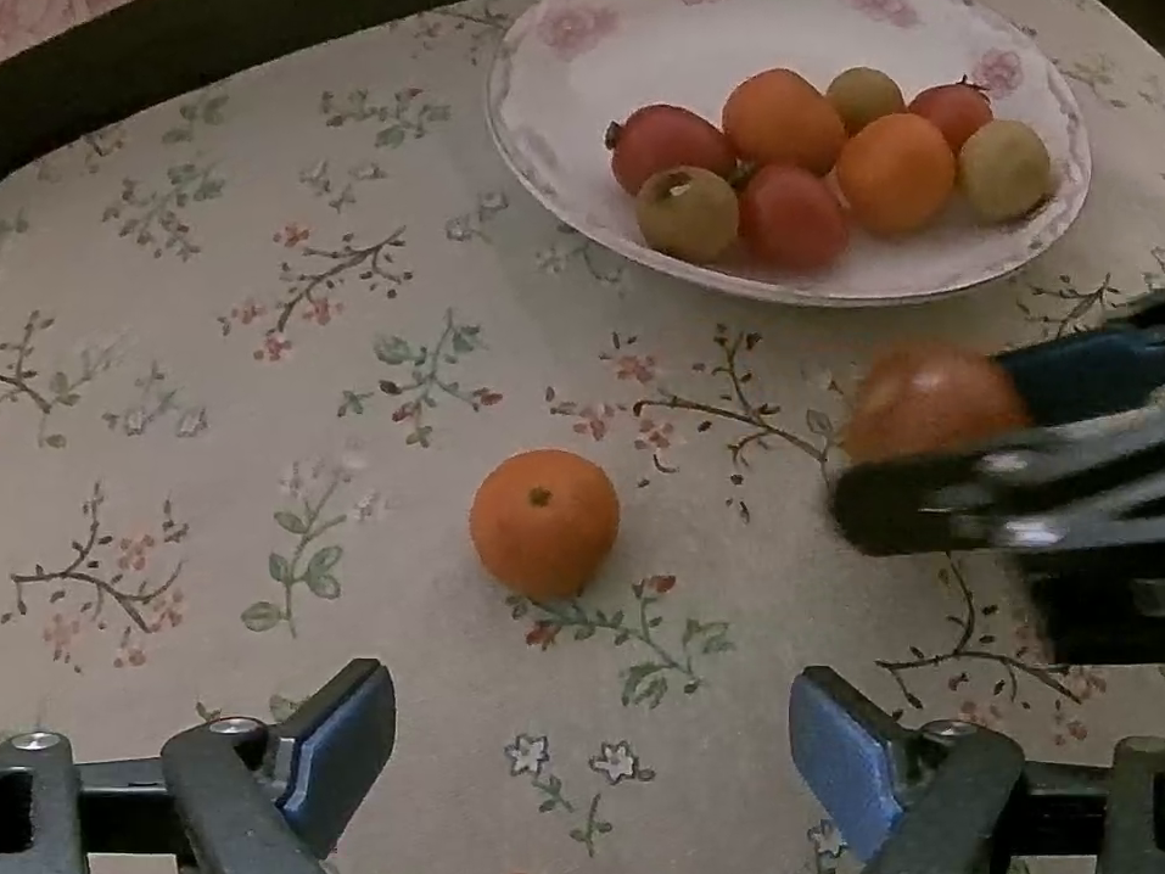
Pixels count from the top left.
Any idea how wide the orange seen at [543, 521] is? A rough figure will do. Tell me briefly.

The orange seen at [543, 521] measures 3 cm across.

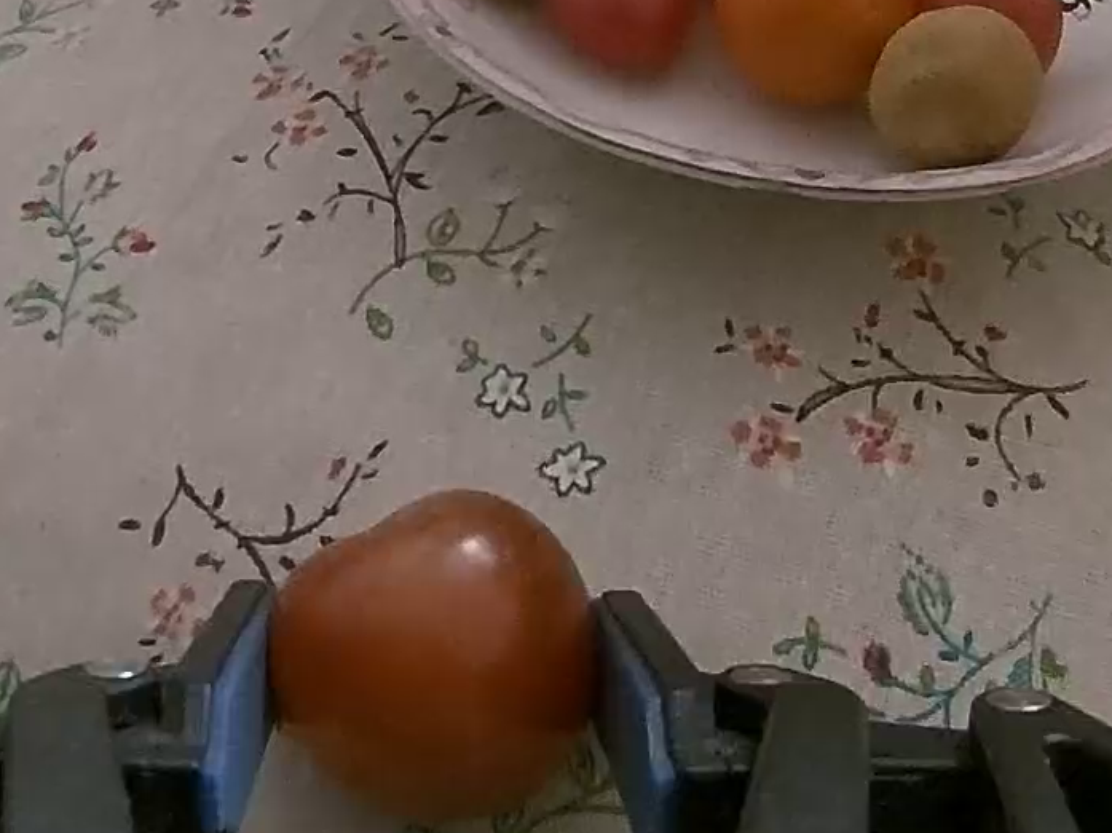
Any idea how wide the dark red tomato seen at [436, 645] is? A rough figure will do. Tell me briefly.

The dark red tomato seen at [436, 645] measures 4 cm across.

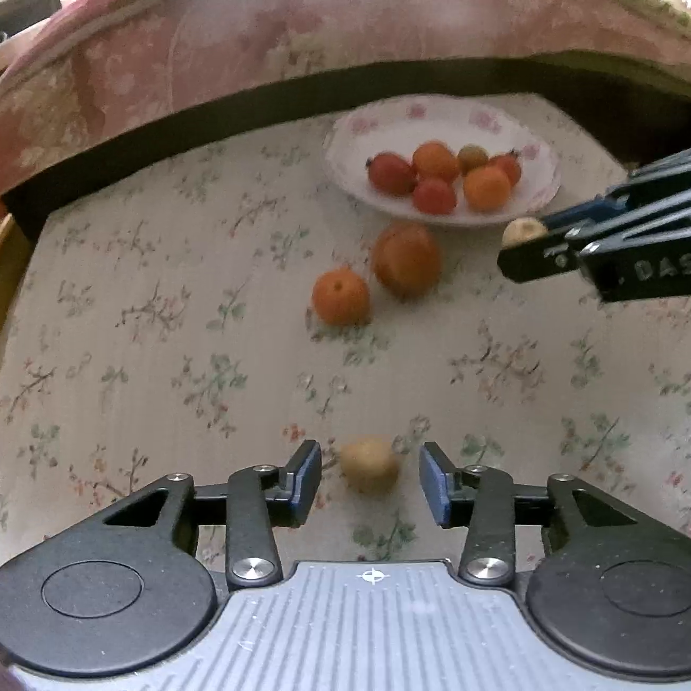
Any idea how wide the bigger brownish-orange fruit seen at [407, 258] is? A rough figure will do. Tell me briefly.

The bigger brownish-orange fruit seen at [407, 258] measures 4 cm across.

